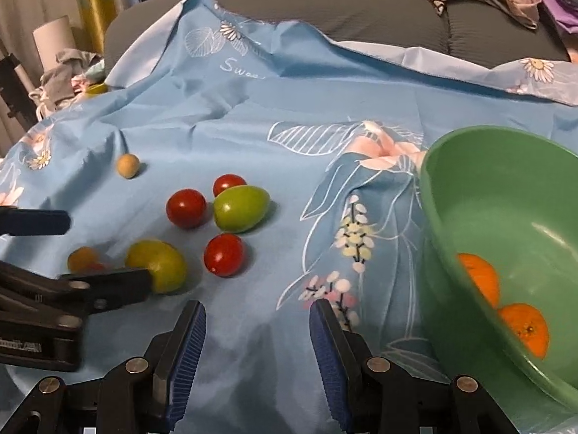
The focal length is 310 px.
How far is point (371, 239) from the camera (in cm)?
16.8
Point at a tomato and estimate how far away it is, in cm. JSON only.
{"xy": [226, 180], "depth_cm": 24.4}
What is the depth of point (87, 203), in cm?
28.4
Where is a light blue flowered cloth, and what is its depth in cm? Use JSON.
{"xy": [207, 68], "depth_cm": 51.1}
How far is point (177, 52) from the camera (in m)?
0.500
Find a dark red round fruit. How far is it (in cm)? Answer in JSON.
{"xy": [224, 255], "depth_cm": 19.1}
